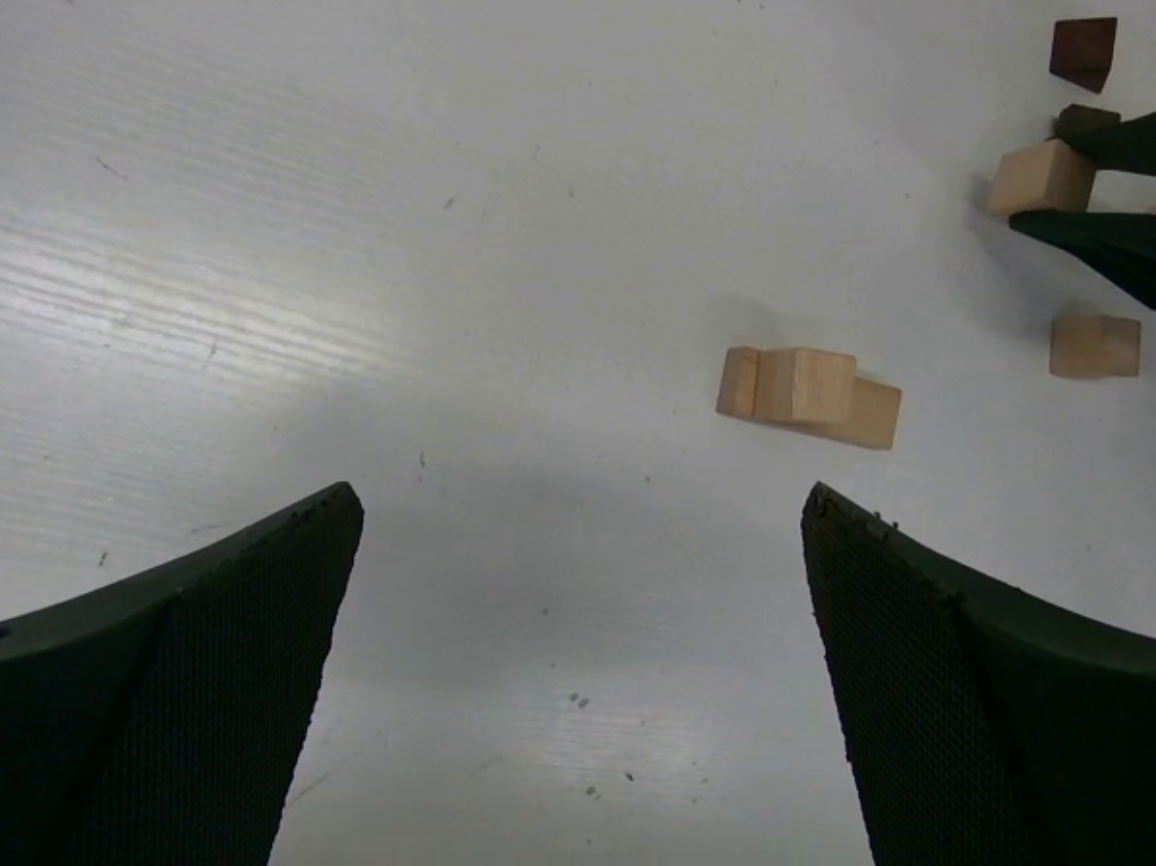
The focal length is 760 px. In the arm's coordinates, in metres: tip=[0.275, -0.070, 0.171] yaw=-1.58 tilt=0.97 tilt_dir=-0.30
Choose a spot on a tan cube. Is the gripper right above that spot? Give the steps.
Tan cube: pixel (1046, 174)
Going straight down, the gripper lands at: (437, 460)
Error right in the picture: about 0.254 m
Error up in the picture: about 0.126 m
Picture right, in the arm's axes = (cos(yaw), sin(yaw)) = (cos(-1.58), sin(-1.58)) = (-0.009, -1.000)
Picture up, in the arm's axes = (-sin(yaw), cos(yaw)) = (1.000, -0.009)
Move = error right * picture right + error up * picture up = 0.254 * (-0.009, -1.000) + 0.126 * (1.000, -0.009) = (0.124, -0.255) m
New position = tip + move = (0.275, -0.070) + (0.124, -0.255) = (0.399, -0.325) m
Distance to move = sqrt(0.124^2 + (-0.255)^2) = 0.284 m
Lined up (within 0.02 m)? 0.284 >= 0.02, so no
